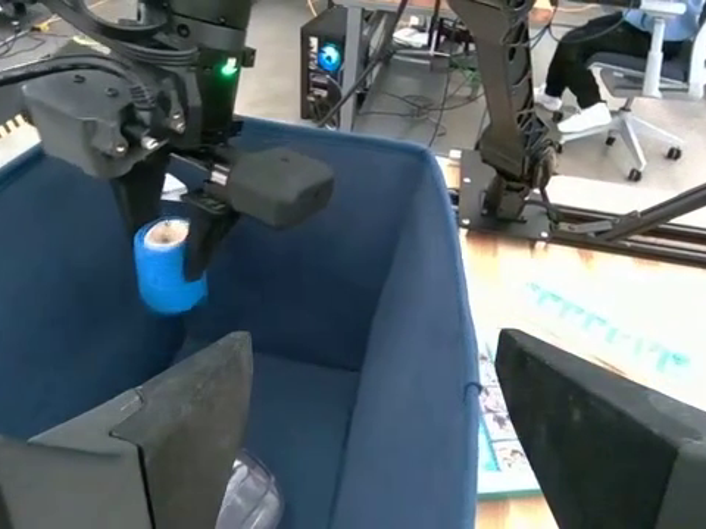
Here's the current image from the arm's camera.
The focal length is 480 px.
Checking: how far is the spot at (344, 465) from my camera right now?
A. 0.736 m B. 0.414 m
B.
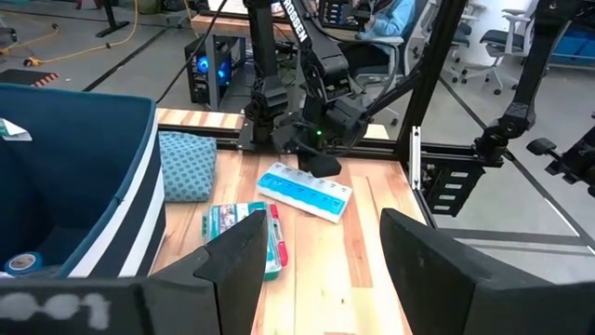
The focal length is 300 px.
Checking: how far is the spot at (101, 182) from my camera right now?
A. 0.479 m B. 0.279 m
A.
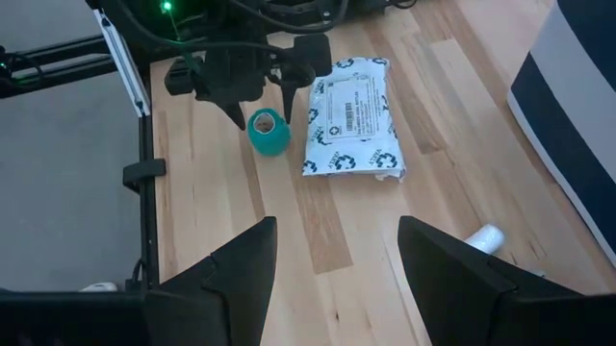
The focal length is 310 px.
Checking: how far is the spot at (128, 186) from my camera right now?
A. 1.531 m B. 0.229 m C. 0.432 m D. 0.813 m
C.
